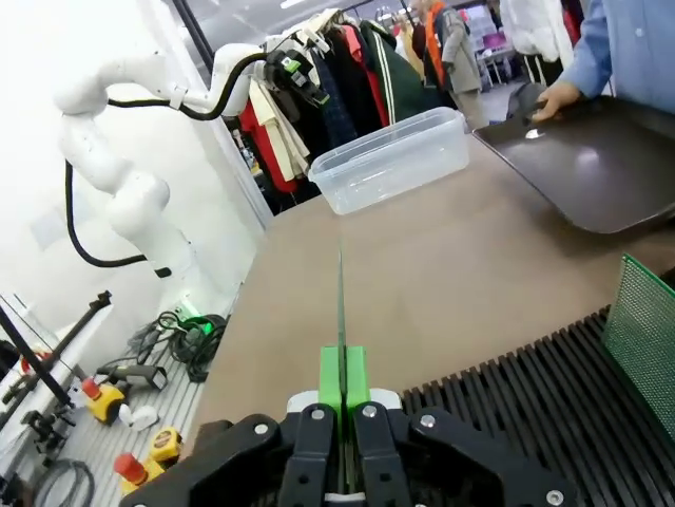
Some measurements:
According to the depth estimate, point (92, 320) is 1069 mm from the camera.
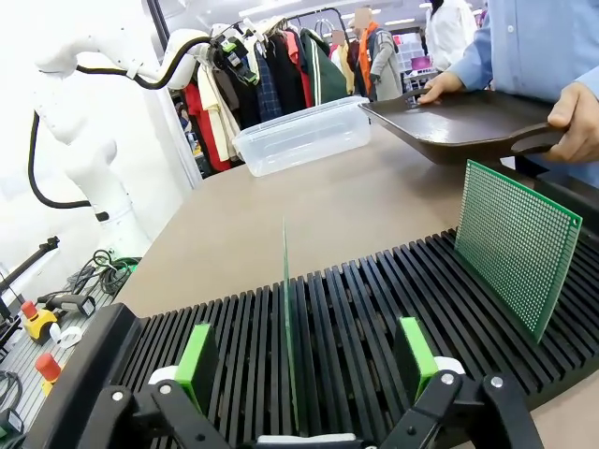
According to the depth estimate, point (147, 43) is 1858 mm from the camera.
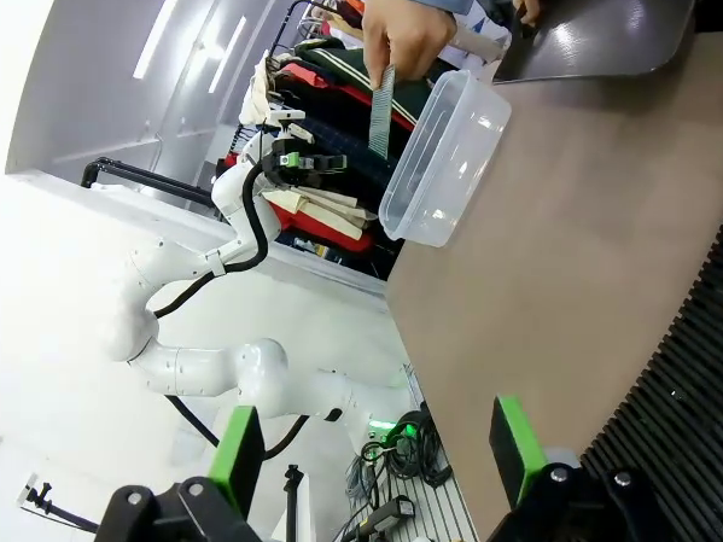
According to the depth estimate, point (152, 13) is 2487 mm from the camera.
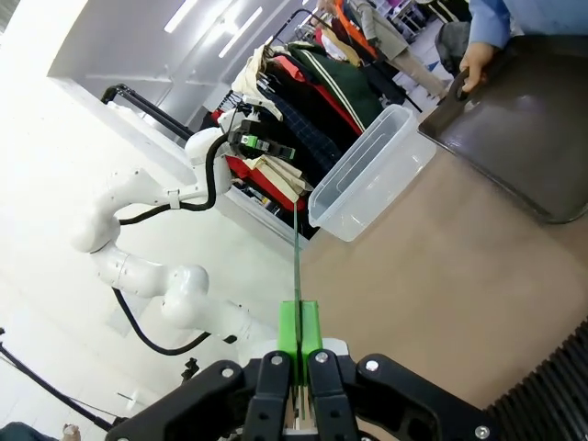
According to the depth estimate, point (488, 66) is 494 mm from the camera.
